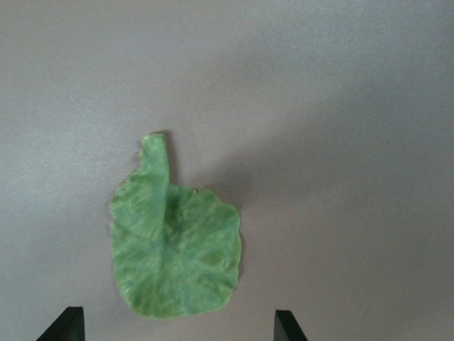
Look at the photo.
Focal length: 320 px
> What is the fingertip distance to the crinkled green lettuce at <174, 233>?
9.6 centimeters
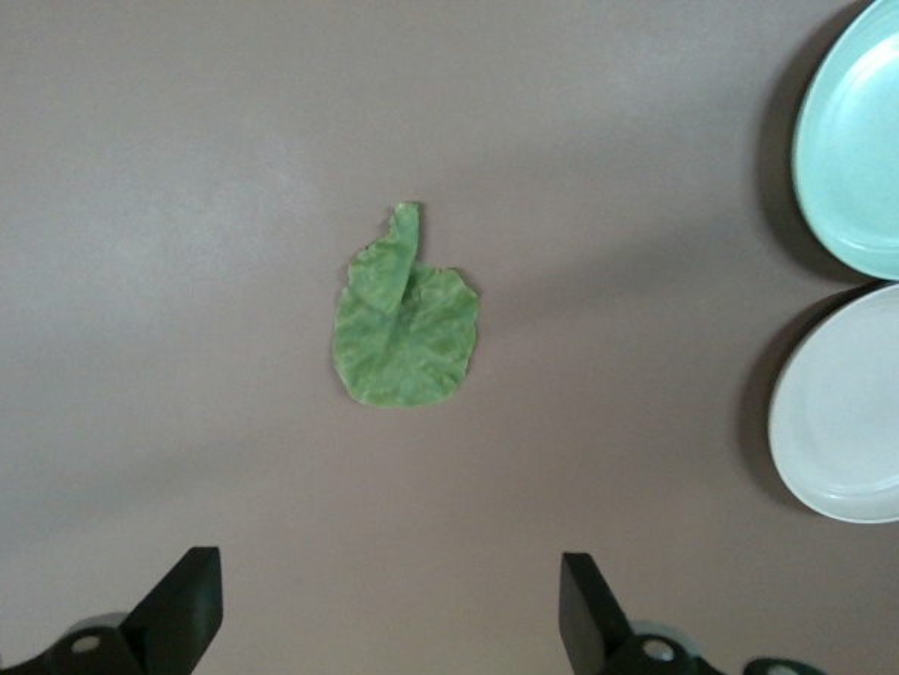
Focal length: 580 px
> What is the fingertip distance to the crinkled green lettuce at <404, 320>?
27.4 centimeters
